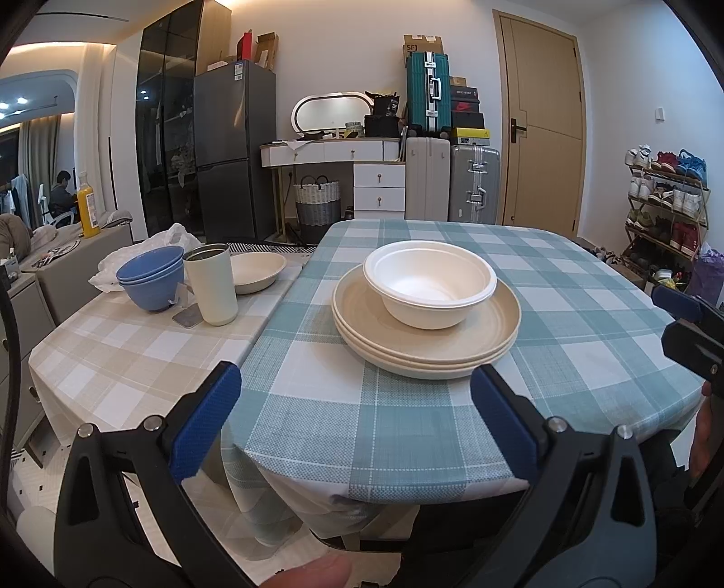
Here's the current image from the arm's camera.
camera proximity the teal-checked desk at (565, 316) vs the pale tumbler at (212, 284): The teal-checked desk
point (197, 350) vs point (281, 151) farther: Point (281, 151)
more remote of point (337, 336) and point (526, 392): Point (337, 336)
camera-to-point (282, 371) distance: 27.5 centimetres
deeper object, point (570, 307) vs point (212, 164): Point (212, 164)
